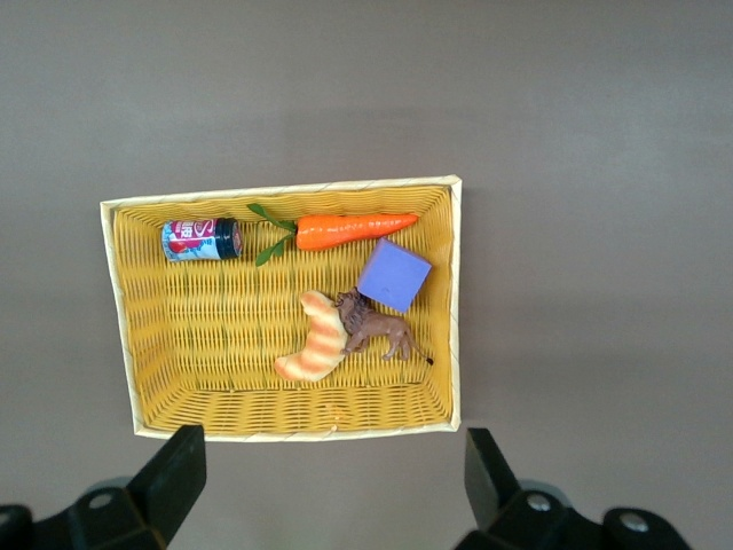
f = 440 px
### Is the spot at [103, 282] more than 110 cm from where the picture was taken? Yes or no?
no

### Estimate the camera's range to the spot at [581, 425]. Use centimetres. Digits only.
57.9

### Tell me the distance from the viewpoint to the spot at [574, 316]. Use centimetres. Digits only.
55.5

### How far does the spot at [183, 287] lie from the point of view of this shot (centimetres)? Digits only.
55.1

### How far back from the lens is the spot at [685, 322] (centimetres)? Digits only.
55.4

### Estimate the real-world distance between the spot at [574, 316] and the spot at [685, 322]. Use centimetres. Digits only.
14.1

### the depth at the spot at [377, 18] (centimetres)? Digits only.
50.1

